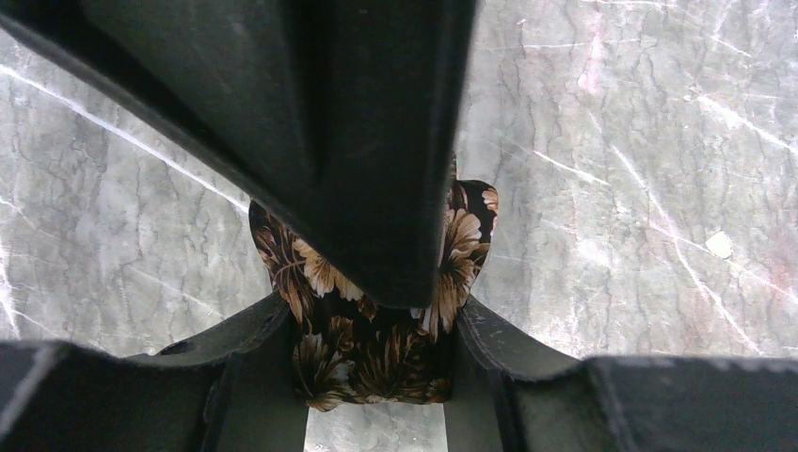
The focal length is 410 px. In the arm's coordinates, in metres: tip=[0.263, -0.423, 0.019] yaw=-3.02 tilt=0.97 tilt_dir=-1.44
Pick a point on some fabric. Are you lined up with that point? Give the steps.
Fabric: pixel (373, 350)
Spot straight below the gripper: (381, 276)
Error right in the picture ≈ 0.001 m
Error up in the picture ≈ -0.017 m
Picture right, in the arm's axes = (cos(yaw), sin(yaw)) = (cos(-3.02), sin(-3.02)) = (-0.993, -0.121)
Picture up, in the arm's axes = (-sin(yaw), cos(yaw)) = (0.121, -0.993)
Move = error right × picture right + error up × picture up = 0.001 × (-0.993, -0.121) + (-0.017) × (0.121, -0.993) = (-0.003, 0.017) m
New position = tip + move = (0.263, -0.423) + (-0.003, 0.017) = (0.260, -0.406) m
Length of the move = √((-0.003)² + 0.017²) = 0.017 m
Lined up (within 0.02 m)? 0.017 < 0.02, so yes
